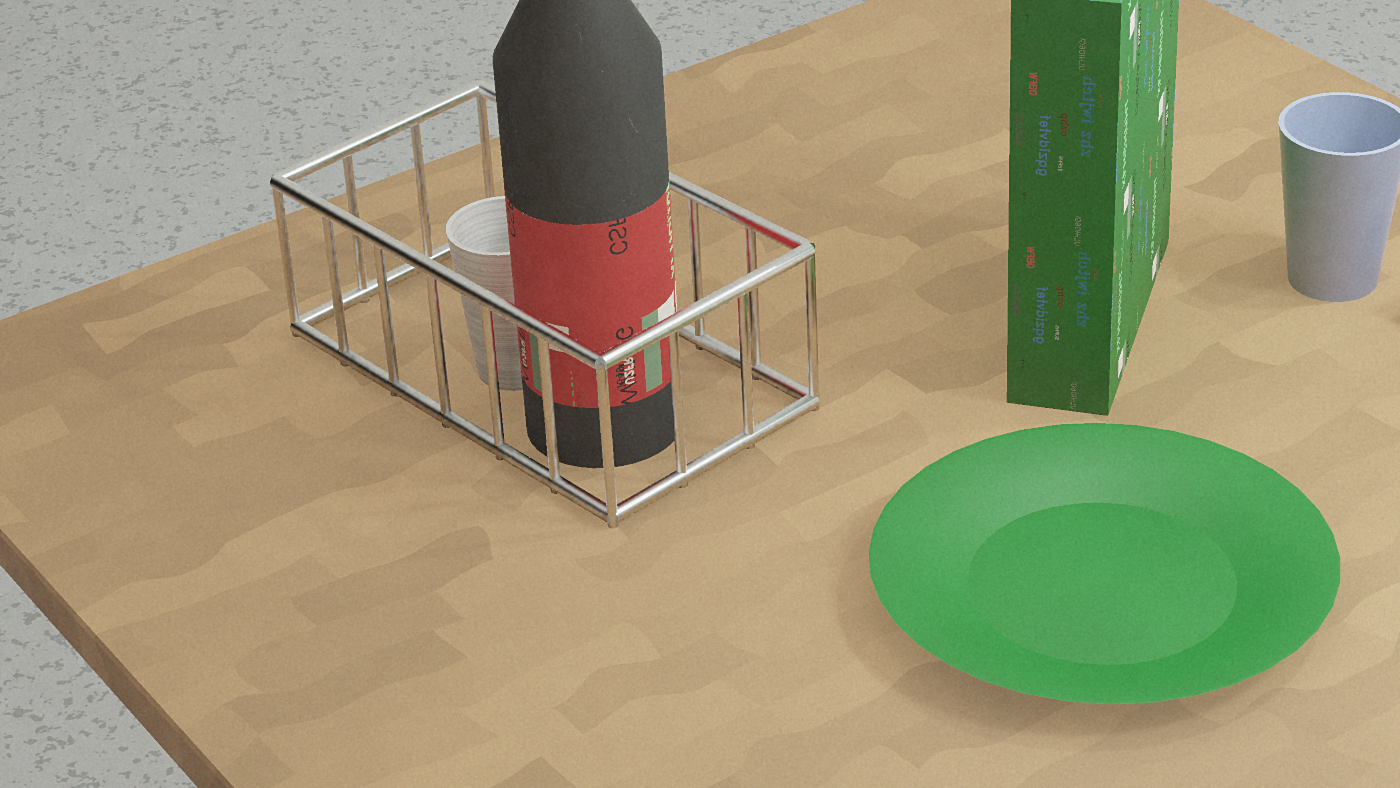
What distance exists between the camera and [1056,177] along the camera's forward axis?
1.664 meters

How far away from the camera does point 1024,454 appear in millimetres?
1683

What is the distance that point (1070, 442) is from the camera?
1.689m

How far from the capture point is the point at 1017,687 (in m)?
1.513

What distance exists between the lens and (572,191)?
162.2 centimetres

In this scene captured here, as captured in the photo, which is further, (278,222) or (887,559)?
(278,222)

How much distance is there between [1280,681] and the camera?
60.63 inches

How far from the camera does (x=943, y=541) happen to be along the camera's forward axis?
1632 millimetres

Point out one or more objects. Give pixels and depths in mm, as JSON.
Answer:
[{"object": "plate", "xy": [1104, 563], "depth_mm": 1620}]

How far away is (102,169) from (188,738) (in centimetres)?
210.5

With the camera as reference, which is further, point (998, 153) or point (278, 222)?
point (998, 153)

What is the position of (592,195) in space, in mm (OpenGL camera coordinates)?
(-56, 103, -1623)

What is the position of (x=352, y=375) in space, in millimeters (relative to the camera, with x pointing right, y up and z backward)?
(-200, 11, -1808)

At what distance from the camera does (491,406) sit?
5.612ft

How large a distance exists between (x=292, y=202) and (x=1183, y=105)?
163.8 centimetres

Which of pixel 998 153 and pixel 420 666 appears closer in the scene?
pixel 420 666

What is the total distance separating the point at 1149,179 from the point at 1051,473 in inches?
7.97

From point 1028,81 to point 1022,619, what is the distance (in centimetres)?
28.2
